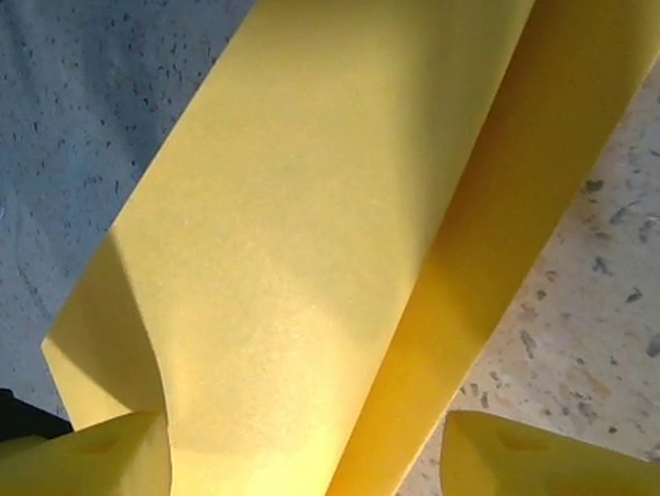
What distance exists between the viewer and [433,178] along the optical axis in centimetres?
7.9

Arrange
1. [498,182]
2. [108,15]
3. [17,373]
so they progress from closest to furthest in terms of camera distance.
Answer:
1. [498,182]
2. [108,15]
3. [17,373]

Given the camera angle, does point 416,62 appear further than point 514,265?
No

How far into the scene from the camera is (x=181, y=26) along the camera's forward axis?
6.39 inches

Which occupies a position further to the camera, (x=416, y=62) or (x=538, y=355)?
(x=538, y=355)

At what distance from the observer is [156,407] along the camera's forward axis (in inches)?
3.82

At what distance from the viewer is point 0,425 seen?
14.0 centimetres

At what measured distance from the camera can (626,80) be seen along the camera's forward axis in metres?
0.082

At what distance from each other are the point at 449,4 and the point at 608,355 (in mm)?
58

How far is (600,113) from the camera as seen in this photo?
0.276ft

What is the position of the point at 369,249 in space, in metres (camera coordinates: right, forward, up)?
(0.005, 0.081, 0.000)

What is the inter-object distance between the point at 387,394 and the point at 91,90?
0.153 metres

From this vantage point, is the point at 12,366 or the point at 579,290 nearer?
the point at 579,290

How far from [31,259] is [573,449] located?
0.843 ft

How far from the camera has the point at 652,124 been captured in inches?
3.38

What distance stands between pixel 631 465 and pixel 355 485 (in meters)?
0.054

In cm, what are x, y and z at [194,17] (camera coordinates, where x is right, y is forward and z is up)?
(-3.5, 15.7, 5.9)

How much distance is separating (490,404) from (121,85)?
0.143 meters

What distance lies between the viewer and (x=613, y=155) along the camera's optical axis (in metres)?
0.091

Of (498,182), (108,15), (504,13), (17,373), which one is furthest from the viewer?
(17,373)

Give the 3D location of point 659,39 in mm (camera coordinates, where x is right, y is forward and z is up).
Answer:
(41, 80, 26)

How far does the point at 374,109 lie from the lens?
0.074 metres
